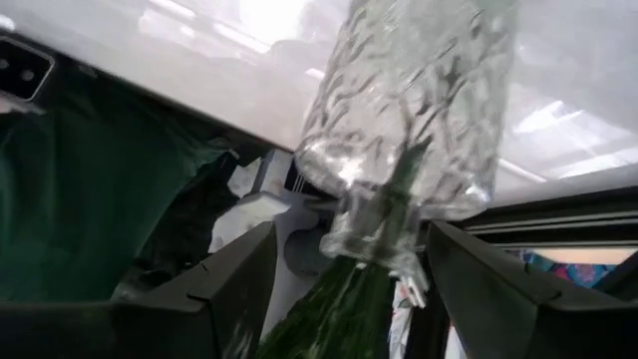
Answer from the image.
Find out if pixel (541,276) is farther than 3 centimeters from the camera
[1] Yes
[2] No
[1]
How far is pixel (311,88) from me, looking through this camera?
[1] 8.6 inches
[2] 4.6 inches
[1]
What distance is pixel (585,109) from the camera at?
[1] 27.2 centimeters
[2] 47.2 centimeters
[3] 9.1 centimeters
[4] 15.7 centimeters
[4]
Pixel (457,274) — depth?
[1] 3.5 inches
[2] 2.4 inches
[1]
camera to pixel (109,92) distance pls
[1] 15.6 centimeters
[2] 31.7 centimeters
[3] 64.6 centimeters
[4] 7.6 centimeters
[2]
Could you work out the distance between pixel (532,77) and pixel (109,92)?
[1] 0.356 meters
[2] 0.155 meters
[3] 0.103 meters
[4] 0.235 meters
[1]
